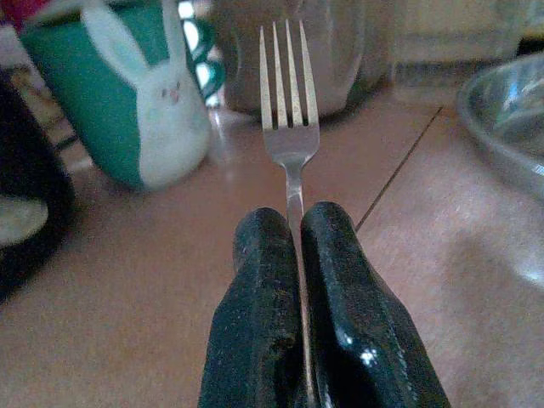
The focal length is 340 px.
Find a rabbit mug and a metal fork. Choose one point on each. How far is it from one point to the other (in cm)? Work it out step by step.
Rabbit mug: pixel (137, 110), depth ≈ 17.3 cm
Metal fork: pixel (292, 147), depth ≈ 12.9 cm
Offset in the image plane ≈ 8.2 cm
Depth offset = 17.3 − 12.9 = 4.4 cm
Total distance = √(offset in the image plane² + depth offset²) = √(8.2² + 4.4²) = 9.3 cm
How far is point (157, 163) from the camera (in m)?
0.195
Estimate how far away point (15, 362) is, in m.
0.137
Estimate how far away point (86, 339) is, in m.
0.139
